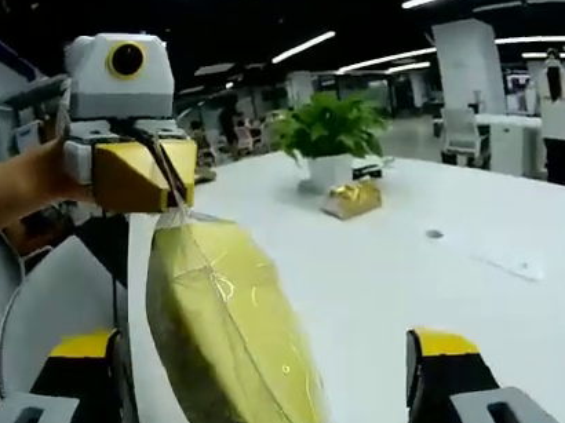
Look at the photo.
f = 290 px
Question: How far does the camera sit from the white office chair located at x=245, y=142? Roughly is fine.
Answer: Roughly 5416 millimetres

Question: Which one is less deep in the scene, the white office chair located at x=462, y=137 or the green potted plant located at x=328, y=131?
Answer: The green potted plant

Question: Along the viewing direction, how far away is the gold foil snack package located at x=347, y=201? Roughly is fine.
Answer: Roughly 710 millimetres

